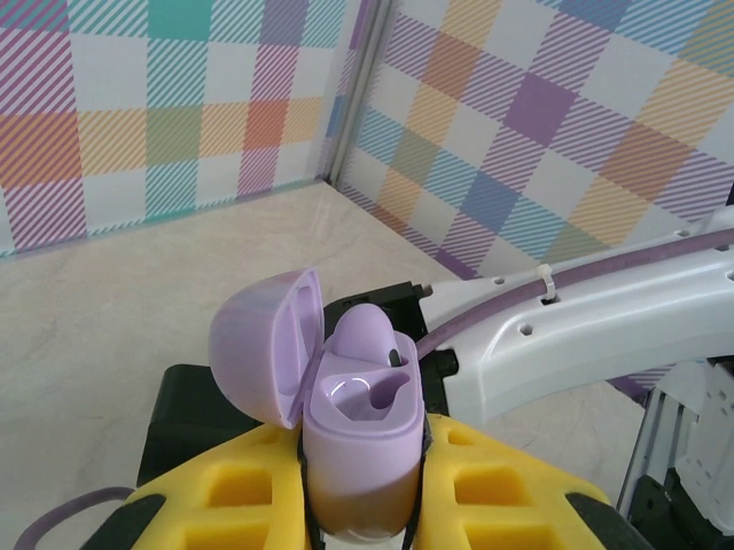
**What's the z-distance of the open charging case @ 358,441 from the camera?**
6.7 cm

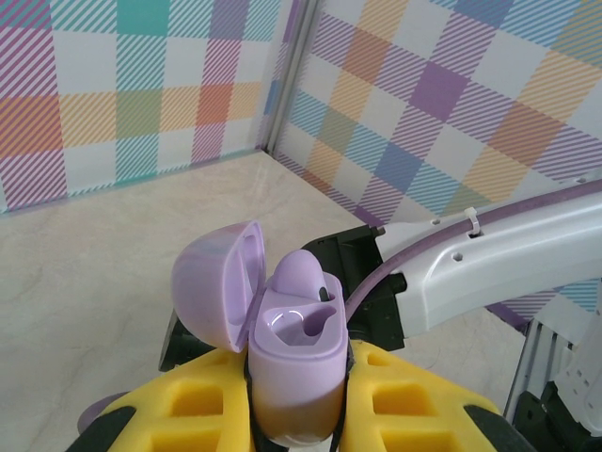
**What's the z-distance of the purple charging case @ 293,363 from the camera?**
6.6 cm

